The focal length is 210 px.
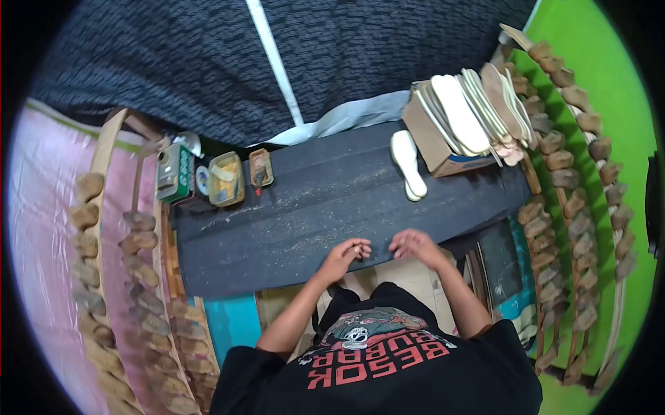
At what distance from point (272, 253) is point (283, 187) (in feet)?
0.746

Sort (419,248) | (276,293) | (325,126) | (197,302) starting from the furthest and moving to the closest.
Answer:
1. (276,293)
2. (325,126)
3. (197,302)
4. (419,248)

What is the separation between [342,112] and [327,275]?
67.1cm

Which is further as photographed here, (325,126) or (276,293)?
(276,293)

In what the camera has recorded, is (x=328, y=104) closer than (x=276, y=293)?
Yes

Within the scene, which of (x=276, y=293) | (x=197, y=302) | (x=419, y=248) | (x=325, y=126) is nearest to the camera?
(x=419, y=248)

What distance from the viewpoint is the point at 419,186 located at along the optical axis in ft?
2.094

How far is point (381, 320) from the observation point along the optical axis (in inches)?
13.83

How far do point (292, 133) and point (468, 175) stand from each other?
69.3cm

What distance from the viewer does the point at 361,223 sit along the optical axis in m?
0.647

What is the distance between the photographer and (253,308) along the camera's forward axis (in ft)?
2.785

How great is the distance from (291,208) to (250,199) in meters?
0.161

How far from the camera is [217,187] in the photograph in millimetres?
682

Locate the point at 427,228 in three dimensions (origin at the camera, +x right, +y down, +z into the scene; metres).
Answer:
(0.290, 0.074, 0.642)

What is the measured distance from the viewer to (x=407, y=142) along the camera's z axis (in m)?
0.686

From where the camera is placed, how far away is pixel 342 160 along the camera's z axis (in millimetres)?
706

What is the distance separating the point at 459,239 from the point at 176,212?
149.2cm

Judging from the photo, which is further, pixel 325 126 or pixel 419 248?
pixel 325 126

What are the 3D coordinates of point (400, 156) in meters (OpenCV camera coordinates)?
(0.208, -0.162, 0.680)

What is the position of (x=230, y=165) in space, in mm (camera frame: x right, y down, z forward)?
(-393, -146, 706)

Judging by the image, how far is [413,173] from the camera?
66.3 cm

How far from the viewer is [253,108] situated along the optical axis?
2.182ft

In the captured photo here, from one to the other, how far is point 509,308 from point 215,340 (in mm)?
1528
